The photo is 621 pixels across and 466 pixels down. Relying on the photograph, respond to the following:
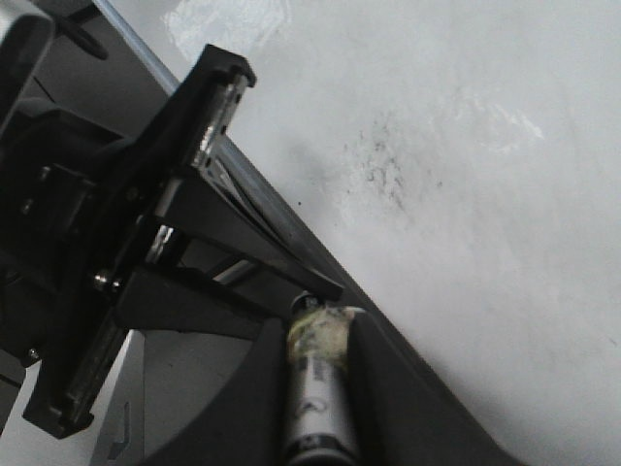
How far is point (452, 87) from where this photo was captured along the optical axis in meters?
0.219

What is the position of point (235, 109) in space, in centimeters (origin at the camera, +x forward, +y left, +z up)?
(19.4, 3.2, 4.6)

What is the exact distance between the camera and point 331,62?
28.4cm

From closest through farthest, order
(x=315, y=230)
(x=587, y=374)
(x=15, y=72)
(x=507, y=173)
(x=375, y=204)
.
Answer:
(x=15, y=72)
(x=587, y=374)
(x=507, y=173)
(x=375, y=204)
(x=315, y=230)

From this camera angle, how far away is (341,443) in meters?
0.077

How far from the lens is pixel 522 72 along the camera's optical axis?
0.640ft

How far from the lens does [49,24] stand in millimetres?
147

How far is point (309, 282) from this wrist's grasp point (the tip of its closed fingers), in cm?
4.9

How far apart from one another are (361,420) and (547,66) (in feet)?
0.543

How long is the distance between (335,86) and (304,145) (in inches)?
1.69

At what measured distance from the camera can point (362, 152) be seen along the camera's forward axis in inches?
10.37

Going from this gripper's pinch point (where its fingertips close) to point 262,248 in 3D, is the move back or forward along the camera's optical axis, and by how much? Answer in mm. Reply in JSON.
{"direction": "forward", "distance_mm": 50}

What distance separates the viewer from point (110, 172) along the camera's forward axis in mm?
167

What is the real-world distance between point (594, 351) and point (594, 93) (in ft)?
0.311

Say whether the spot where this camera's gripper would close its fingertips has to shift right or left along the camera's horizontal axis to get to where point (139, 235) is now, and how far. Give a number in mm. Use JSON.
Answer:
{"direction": "left", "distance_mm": 63}

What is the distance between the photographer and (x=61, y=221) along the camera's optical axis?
16.0 centimetres

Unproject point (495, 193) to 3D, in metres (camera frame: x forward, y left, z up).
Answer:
(0.205, -0.078, 0.013)

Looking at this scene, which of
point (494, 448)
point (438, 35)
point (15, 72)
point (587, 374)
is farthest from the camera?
point (438, 35)

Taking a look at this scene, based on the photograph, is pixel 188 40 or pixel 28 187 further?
pixel 188 40

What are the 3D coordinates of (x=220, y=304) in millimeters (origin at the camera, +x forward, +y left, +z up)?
(166, 33, -28)

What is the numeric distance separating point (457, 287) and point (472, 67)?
0.099m

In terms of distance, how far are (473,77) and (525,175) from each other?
50 mm

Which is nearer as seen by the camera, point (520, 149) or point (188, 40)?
point (520, 149)

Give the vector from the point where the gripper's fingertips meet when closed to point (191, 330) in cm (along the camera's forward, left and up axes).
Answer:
(4.9, 4.4, -0.6)

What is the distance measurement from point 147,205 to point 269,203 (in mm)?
164

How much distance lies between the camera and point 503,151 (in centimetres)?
20.2

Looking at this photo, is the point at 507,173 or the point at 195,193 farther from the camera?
the point at 507,173
